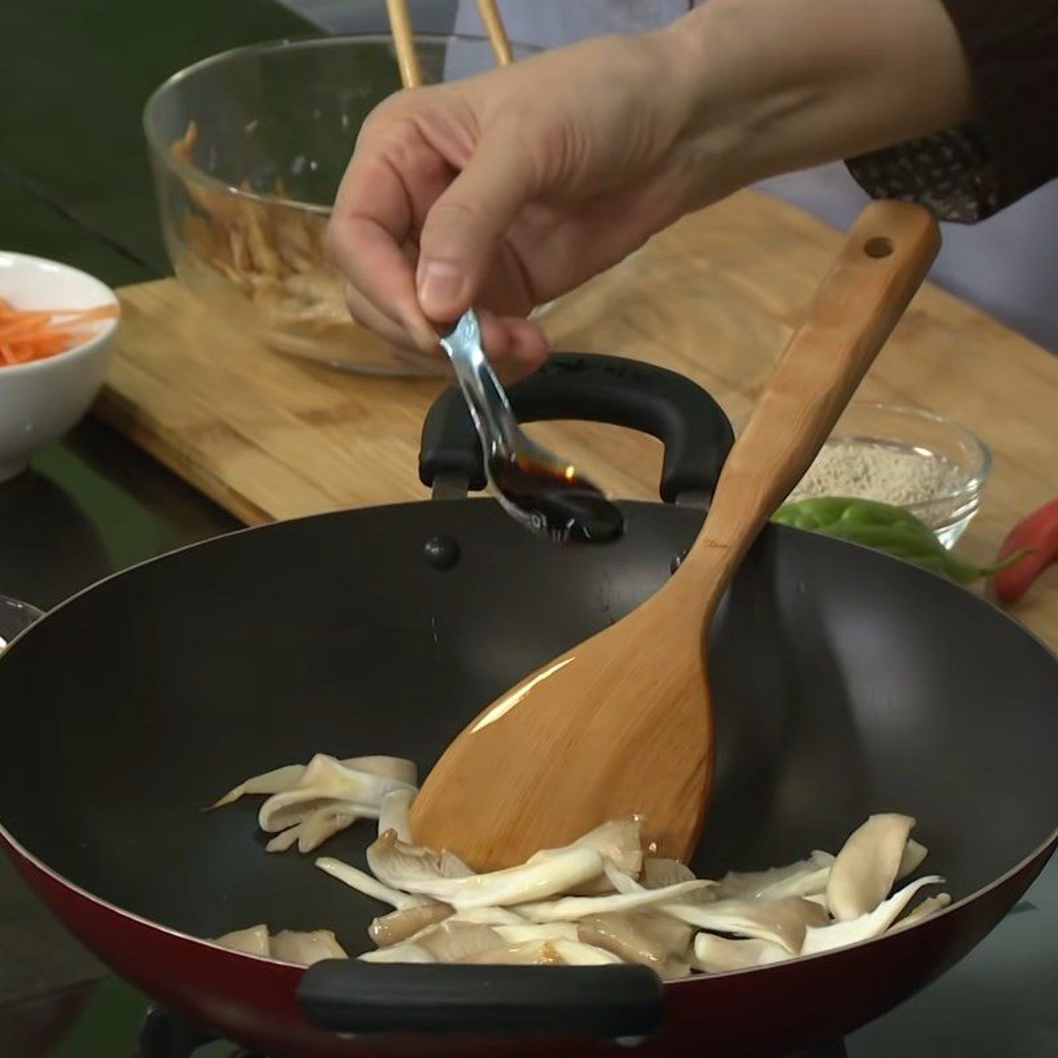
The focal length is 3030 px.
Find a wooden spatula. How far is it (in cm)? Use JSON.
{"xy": [660, 652], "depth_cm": 109.2}
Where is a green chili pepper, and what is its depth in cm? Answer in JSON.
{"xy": [884, 533], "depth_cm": 125.8}
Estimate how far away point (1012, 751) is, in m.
1.065
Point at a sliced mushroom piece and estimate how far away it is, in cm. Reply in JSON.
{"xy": [476, 886], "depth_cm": 104.6}
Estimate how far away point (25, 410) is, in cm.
136.2
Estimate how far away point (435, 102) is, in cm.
126.2
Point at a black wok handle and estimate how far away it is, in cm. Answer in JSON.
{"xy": [483, 999], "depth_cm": 86.0}
